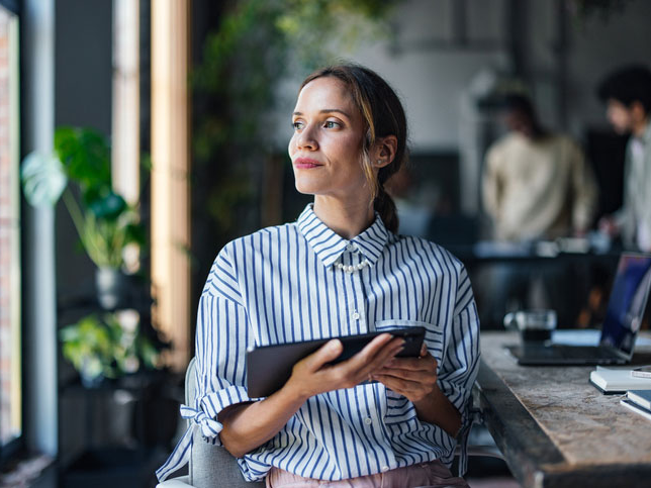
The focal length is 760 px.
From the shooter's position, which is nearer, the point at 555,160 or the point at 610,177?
the point at 555,160

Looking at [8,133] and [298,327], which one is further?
[8,133]

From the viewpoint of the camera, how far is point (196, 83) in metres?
5.13

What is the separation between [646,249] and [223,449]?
2.76 meters

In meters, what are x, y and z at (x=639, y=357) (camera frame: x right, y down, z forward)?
(0.66, 0.24, 1.59)

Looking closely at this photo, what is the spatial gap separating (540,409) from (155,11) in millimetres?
3883

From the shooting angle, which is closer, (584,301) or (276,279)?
(276,279)

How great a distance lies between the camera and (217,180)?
5.96 m

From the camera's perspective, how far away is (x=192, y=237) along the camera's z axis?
5.16m

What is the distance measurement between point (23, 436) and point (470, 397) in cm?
204

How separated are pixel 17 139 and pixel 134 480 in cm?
129

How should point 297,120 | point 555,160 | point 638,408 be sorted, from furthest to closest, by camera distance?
point 555,160, point 297,120, point 638,408

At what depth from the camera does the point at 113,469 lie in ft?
8.90

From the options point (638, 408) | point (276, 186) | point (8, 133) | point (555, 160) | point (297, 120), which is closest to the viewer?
point (638, 408)

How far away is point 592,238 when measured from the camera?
4.40 metres

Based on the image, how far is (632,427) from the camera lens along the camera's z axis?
1.05 meters

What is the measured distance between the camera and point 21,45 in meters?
2.80

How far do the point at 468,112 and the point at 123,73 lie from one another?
374 cm

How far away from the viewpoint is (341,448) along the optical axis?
1.21 metres

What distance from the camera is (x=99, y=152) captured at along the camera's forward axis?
102 inches

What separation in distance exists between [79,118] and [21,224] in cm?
53

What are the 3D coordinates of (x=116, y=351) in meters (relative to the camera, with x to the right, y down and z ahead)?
(-0.79, 0.41, 2.87)

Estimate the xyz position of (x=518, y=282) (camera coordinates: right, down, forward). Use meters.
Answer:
(1.09, 0.22, 4.28)
